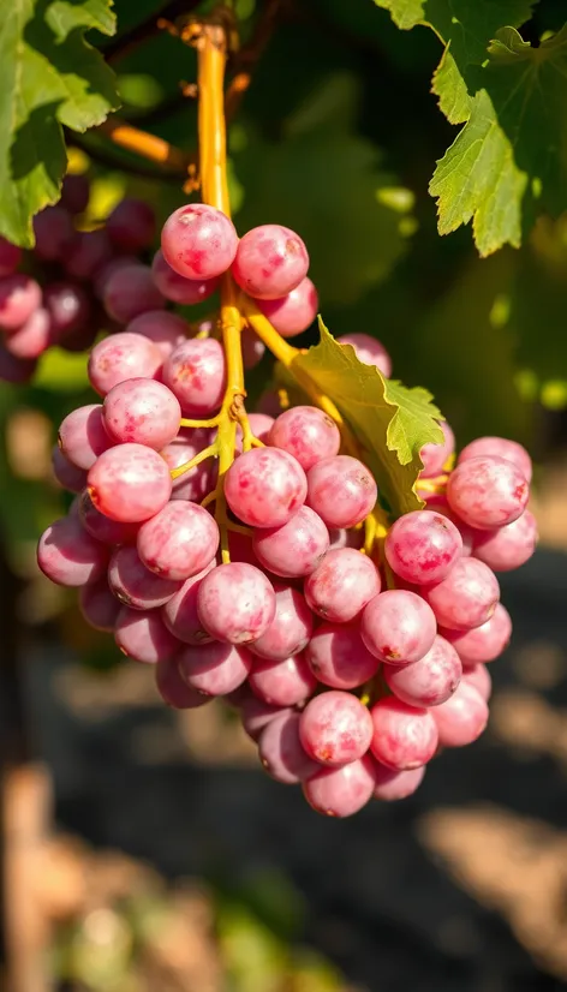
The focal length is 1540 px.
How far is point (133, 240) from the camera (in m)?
0.48
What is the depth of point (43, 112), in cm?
41.7
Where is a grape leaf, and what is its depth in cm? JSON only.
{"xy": [376, 417], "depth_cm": 39.8}
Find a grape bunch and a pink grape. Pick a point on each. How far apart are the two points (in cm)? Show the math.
Grape bunch: pixel (288, 536), depth ≈ 38.7 cm
Pink grape: pixel (487, 491), depth ≈ 40.2 cm
Offset across the image ≈ 5.3 cm
Depth offset = 40.2 − 38.7 = 1.5 cm
Distance = √(offset across the image² + depth offset²) = √(5.3² + 1.5²) = 5.5 cm
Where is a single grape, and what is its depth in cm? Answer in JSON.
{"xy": [266, 486], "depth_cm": 37.7}
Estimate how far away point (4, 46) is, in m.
0.42
